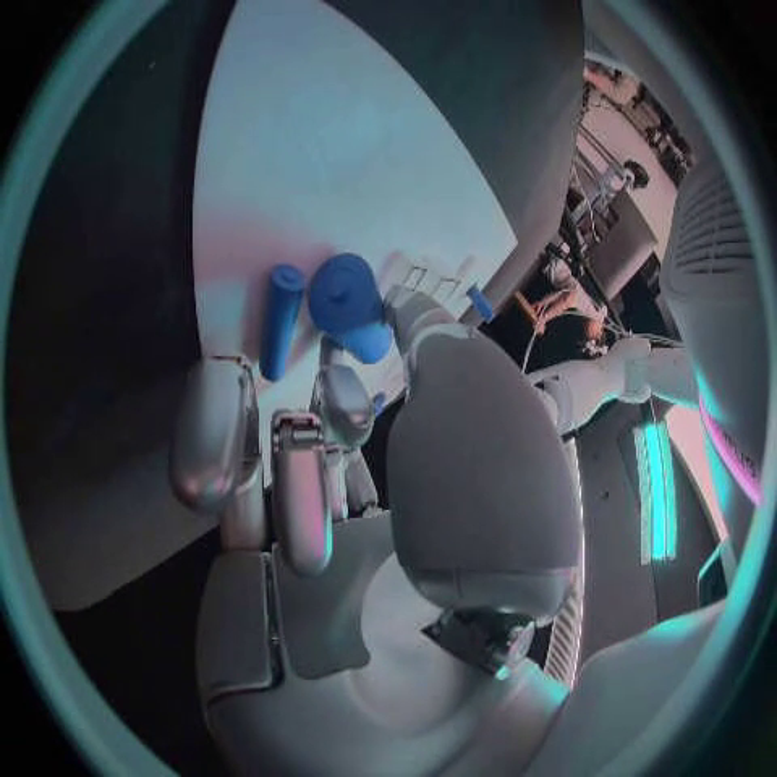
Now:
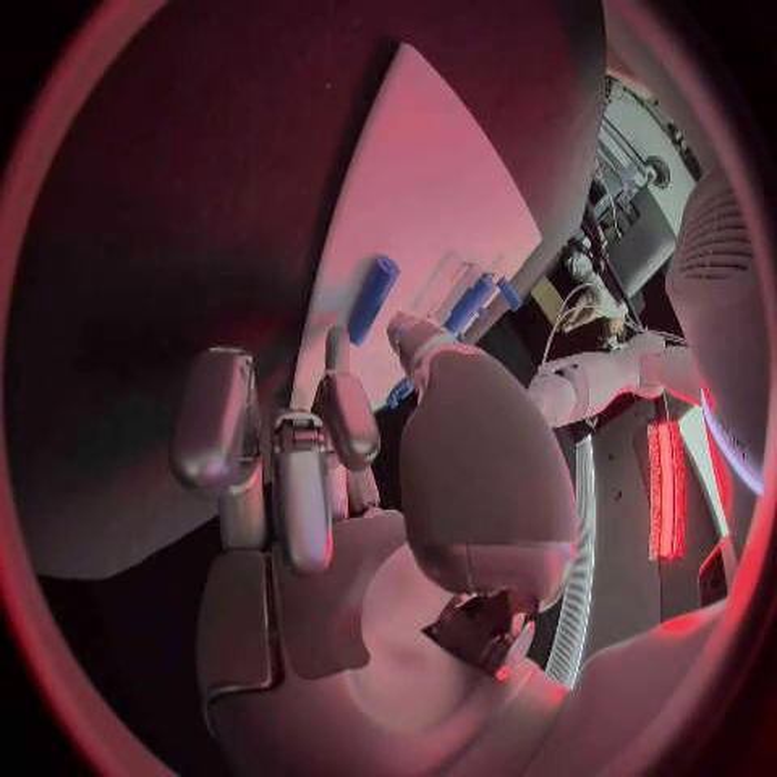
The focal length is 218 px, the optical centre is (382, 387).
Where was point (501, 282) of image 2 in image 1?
[471, 291]
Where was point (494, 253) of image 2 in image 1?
[462, 258]
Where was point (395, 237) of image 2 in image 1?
[308, 238]
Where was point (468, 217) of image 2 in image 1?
[418, 209]
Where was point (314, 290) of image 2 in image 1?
[205, 318]
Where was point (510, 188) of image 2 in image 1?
[474, 174]
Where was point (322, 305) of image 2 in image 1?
[222, 335]
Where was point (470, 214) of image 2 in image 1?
[420, 205]
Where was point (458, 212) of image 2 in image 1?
[402, 202]
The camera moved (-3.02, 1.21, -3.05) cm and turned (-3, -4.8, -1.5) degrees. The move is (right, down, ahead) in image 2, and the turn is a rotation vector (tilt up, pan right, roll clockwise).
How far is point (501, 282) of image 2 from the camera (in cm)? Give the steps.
Match in image 1: (471, 291)
Lens distortion: too large to triangulate
Estimated depth ≈ 26.6 cm
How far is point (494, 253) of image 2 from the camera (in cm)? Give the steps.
Match in image 1: (462, 258)
Lens distortion: too large to triangulate
Estimated depth ≈ 20.2 cm
